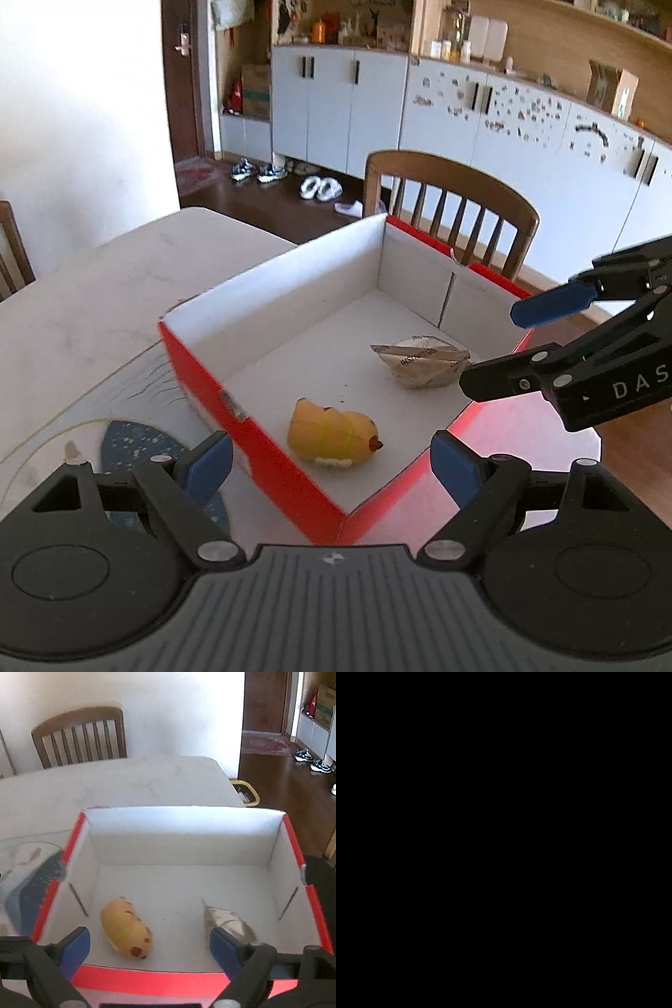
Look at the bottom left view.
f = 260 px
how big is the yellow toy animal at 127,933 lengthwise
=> That's around 7.7 cm.
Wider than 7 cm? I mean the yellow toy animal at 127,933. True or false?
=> false
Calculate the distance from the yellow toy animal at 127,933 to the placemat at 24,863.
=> Estimated: 27.2 cm.
